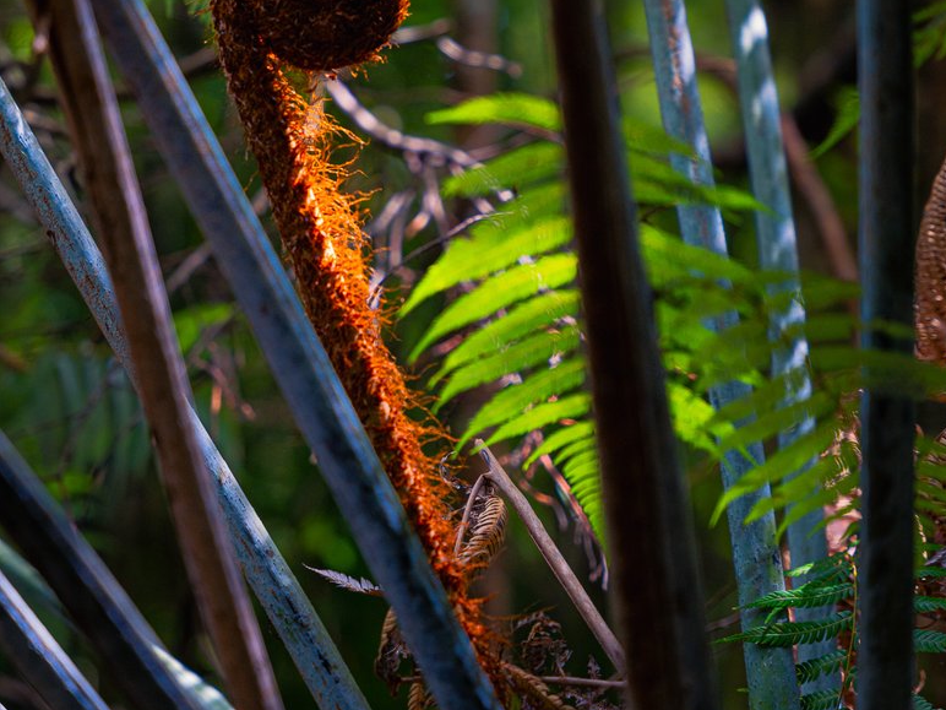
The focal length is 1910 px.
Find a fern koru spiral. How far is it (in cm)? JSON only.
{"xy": [329, 20], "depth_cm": 79.4}
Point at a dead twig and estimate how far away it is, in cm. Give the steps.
Position in the image: (555, 562)
Opposite edges: (482, 446), (623, 673)
Apparent size = √((623 − 482)² + (673 − 446)²) = 267 px
True size ≈ 12.7 cm
Depth = focal length × true size / apparent size = 1910 × 12.7 / 267 = 90.9 cm
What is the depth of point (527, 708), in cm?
79.7
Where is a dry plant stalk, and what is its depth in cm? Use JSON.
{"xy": [158, 346], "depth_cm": 65.5}
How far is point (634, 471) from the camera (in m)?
0.634
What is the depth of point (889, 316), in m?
0.671
